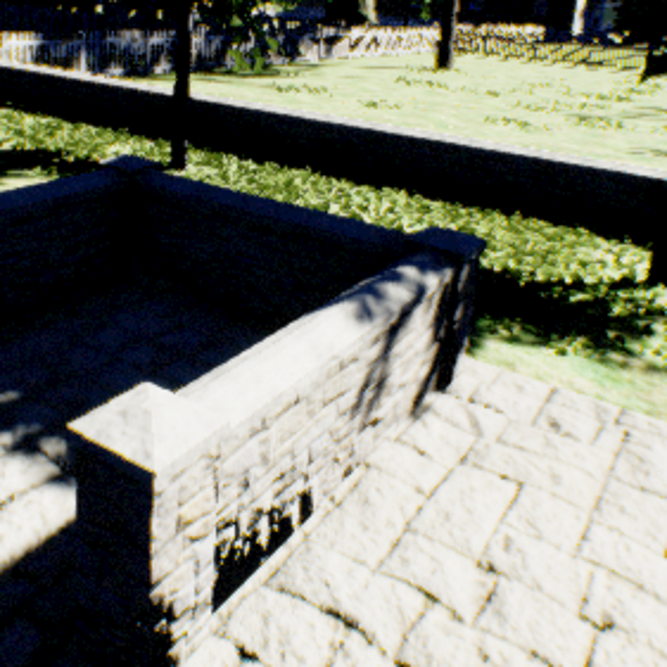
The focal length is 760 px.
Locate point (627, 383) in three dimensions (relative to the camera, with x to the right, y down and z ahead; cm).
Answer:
(220, 30, 622)

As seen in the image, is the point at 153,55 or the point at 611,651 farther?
the point at 153,55

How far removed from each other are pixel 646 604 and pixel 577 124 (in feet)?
53.6

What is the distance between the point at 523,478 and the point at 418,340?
1.01m

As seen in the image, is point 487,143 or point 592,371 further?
point 487,143

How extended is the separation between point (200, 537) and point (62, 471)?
1.54m

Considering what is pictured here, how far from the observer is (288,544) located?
4.12 m

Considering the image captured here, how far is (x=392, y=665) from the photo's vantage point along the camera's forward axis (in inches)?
140

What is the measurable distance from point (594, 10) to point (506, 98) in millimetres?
45047

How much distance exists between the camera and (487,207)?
10.4 metres

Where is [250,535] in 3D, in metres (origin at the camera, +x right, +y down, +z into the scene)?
(-0.41, 0.90, 3.76)

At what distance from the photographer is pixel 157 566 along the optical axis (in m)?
2.99

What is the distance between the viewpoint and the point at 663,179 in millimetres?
9616

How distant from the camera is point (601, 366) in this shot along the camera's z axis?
21.1 feet

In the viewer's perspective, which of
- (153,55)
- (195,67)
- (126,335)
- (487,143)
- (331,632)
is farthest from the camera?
(195,67)

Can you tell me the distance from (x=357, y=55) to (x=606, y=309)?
26.6m

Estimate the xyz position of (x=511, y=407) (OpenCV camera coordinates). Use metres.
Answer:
(1.22, 0.45, 5.67)

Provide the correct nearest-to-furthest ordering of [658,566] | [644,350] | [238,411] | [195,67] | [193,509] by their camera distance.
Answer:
[193,509] < [238,411] < [658,566] < [644,350] < [195,67]

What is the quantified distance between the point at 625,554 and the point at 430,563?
1064 millimetres

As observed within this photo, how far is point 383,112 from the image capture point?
17883mm

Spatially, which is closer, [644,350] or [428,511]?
[428,511]

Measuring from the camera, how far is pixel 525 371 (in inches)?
244

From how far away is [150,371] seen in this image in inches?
217
